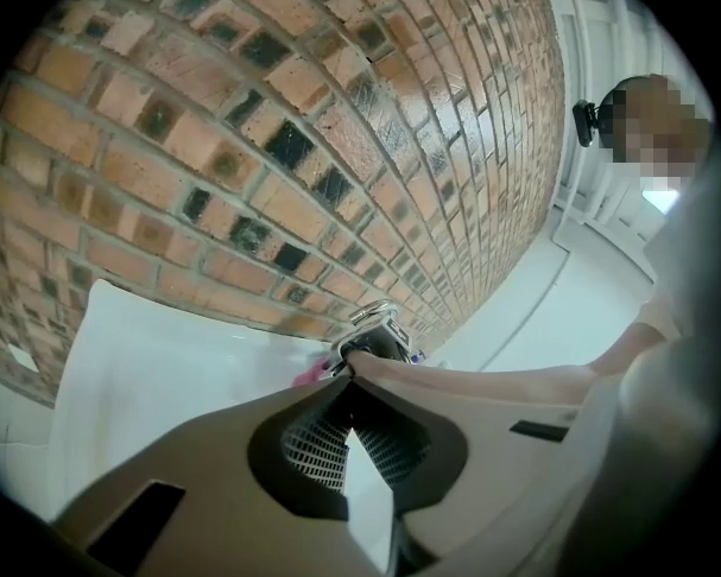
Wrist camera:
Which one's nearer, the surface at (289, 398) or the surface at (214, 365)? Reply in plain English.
the surface at (289, 398)
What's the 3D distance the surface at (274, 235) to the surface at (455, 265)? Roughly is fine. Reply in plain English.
The distance is about 0.59m.
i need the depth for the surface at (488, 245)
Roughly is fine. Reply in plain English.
The depth is 0.67m.
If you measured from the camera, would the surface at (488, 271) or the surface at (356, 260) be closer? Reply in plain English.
The surface at (356, 260).
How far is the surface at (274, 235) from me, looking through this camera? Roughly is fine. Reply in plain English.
That's 0.23m.
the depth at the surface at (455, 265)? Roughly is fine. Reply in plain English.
About 0.60m from the camera.
